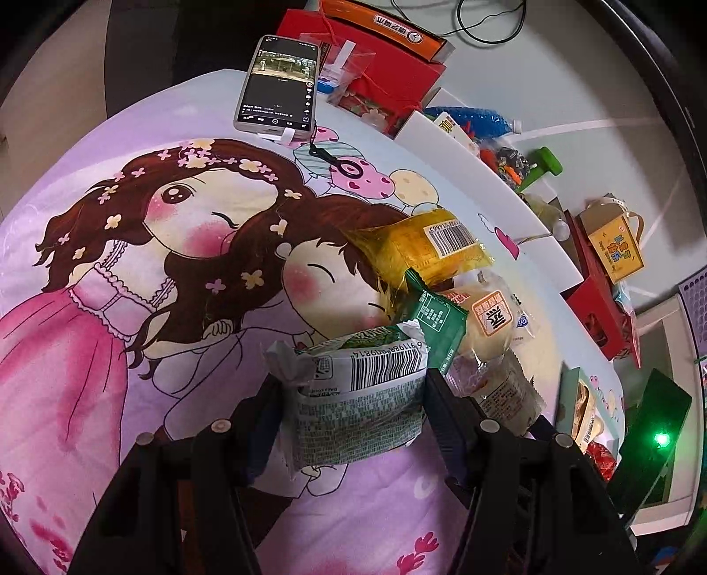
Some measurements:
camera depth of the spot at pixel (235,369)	13.1 cm
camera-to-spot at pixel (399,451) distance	15.1 cm
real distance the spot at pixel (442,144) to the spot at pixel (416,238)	23.5 cm
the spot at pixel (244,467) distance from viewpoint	6.2 cm
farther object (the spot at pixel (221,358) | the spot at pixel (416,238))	the spot at pixel (416,238)
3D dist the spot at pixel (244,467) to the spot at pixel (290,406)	3.3 cm
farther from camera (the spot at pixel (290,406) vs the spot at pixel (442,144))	the spot at pixel (442,144)
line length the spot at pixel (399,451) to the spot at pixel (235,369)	11.0 cm
